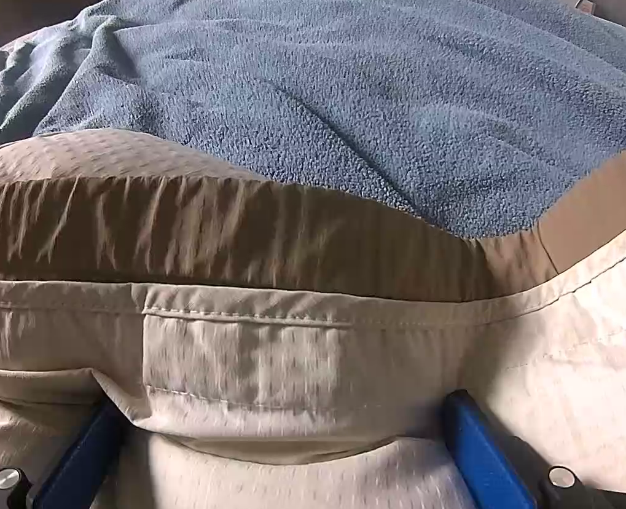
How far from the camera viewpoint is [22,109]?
0.817 feet

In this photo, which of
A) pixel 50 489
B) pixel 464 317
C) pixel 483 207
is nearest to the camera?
pixel 50 489

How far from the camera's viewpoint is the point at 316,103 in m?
0.213

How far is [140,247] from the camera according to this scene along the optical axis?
3.52 inches

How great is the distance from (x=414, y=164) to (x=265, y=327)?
129 mm

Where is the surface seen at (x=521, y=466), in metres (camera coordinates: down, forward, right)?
(0.052, 0.075, 0.055)

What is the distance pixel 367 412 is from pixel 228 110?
188 millimetres

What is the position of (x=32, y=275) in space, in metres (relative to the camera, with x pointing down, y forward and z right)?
(0.004, 0.083, -0.076)

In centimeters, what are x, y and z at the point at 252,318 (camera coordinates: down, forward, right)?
(1.5, 9.0, -1.5)

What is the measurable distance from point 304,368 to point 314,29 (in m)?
0.284

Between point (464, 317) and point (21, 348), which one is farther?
point (464, 317)

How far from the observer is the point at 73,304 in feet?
0.280

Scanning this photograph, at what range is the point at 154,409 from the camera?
0.090 metres

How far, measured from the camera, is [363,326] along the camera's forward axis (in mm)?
96

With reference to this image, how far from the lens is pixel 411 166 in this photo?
182 mm

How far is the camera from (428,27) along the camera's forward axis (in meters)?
0.254

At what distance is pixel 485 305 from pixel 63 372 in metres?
0.136

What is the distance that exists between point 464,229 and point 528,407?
86 mm

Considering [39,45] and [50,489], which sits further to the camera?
[39,45]

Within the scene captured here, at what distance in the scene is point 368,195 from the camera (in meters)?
0.170

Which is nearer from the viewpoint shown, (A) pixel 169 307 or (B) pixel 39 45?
(A) pixel 169 307

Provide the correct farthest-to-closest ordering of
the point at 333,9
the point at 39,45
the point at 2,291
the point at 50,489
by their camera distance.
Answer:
1. the point at 39,45
2. the point at 333,9
3. the point at 2,291
4. the point at 50,489

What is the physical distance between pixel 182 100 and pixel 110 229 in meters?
0.172
